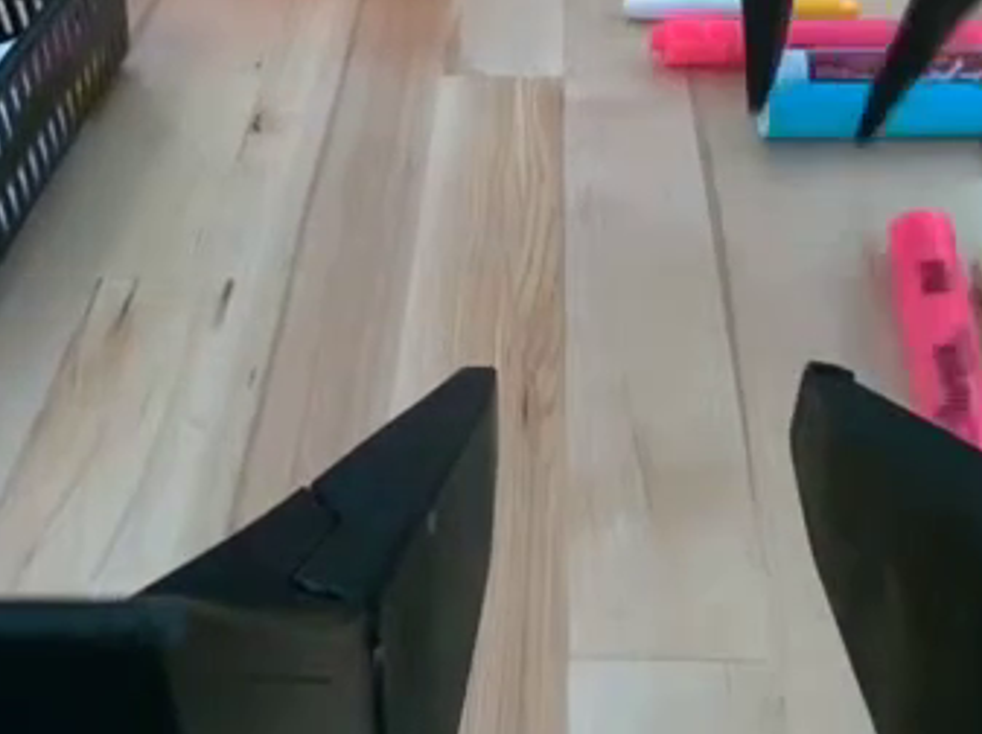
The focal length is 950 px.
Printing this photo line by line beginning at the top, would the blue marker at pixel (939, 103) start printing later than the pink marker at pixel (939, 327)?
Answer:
No
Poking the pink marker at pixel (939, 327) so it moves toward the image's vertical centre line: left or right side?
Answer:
Right
